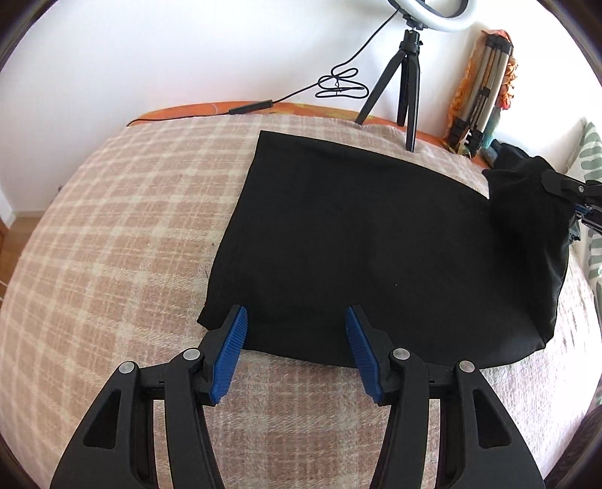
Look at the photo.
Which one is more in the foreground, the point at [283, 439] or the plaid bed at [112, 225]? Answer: The point at [283, 439] is nearer.
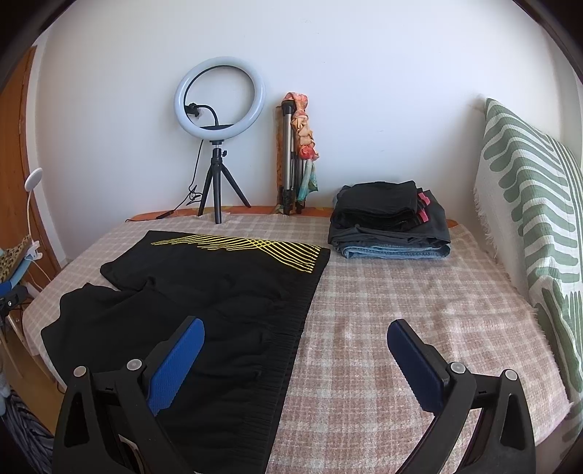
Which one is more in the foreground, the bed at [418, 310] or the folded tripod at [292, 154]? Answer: The bed is nearer.
